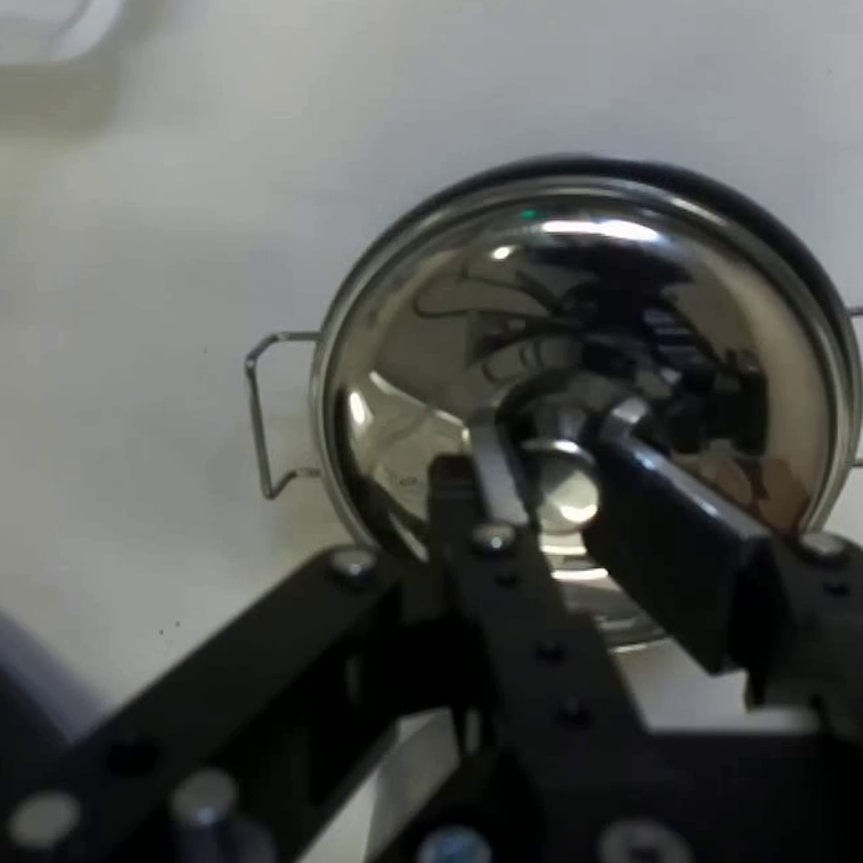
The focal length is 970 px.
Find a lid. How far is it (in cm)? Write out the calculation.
Pixel: (586, 280)
Opposite edges: (346, 281), (839, 484)
Size in pixels = √((839 − 346)² + (484 − 281)²) = 533 px
True size ≈ 9.3 cm
Distance from the camera = focal length × true size / size in pixels = 970 × 9.3 / 533 = 16.9 cm
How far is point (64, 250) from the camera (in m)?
0.228
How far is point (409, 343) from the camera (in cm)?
17.4
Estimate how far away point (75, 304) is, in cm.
23.3
